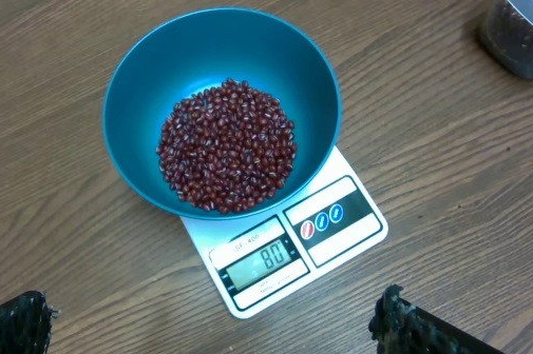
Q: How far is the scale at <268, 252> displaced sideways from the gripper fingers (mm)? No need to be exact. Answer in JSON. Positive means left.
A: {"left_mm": -44}
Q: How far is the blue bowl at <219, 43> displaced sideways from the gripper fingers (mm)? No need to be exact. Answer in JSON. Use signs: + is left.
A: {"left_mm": -2}
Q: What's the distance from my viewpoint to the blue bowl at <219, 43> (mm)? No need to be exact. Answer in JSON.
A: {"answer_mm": 287}
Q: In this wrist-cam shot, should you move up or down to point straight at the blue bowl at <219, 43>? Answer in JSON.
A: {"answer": "up"}
